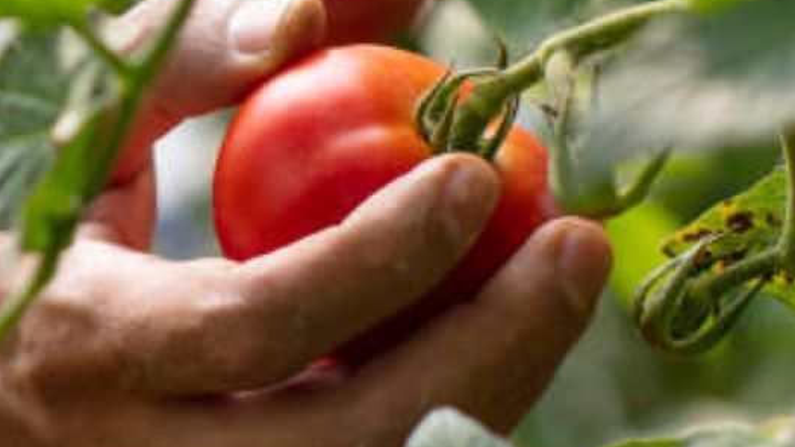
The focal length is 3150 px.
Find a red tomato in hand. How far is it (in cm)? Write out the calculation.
Position in the image: (352, 161)
Edges: (227, 132), (547, 220)
Span in the image = √((547 − 227)² + (220 − 132)²) = 332 px
Physical span ≈ 7.3 cm
Depth = focal length × physical span ÷ span in the image = 3150 × 7.3 ÷ 332 = 69.3 cm
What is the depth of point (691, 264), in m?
0.659
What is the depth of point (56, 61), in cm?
57.4
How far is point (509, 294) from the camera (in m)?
0.680
